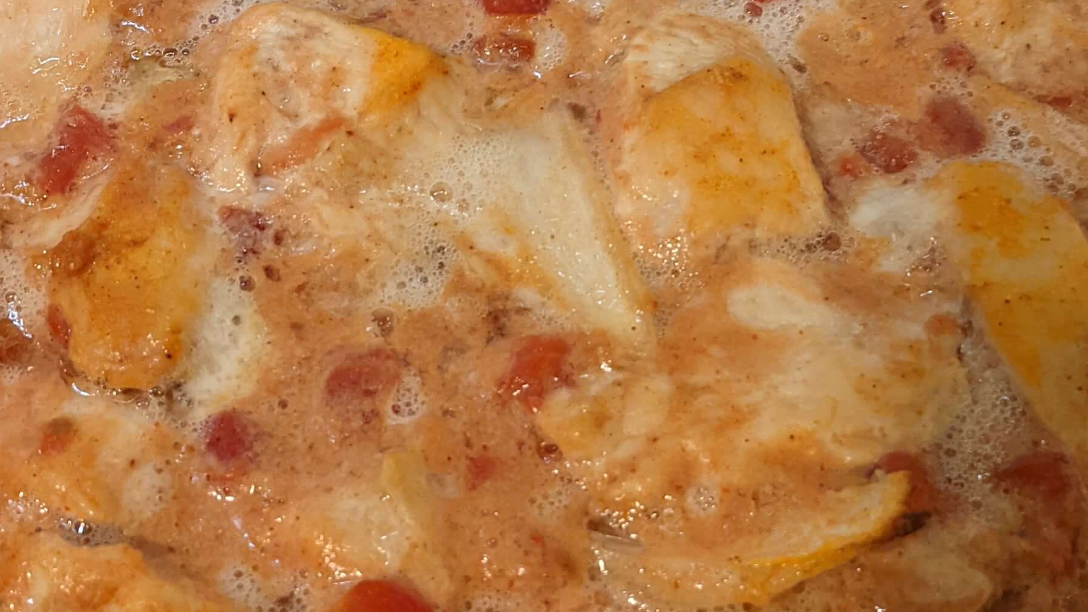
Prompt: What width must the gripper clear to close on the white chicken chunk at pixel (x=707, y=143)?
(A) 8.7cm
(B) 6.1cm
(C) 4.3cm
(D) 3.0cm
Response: (D)

